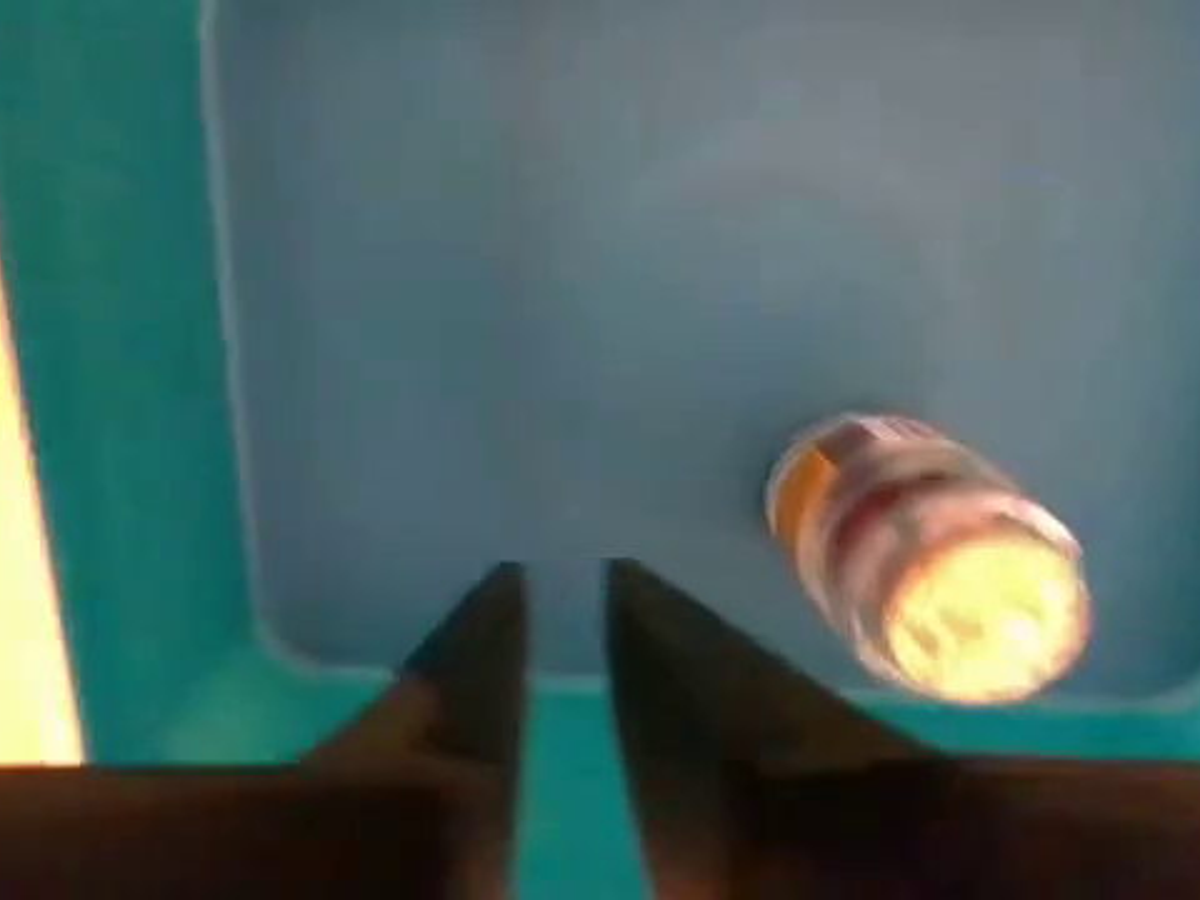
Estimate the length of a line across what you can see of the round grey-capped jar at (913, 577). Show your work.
Physical span ≈ 4.2 cm
Edges: (852, 651), (1001, 473)
Span in pixels = √((1001 − 852)² + (651 − 473)²) = 232 px
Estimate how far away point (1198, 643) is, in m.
0.191
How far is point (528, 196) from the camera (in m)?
0.176
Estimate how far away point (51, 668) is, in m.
0.224
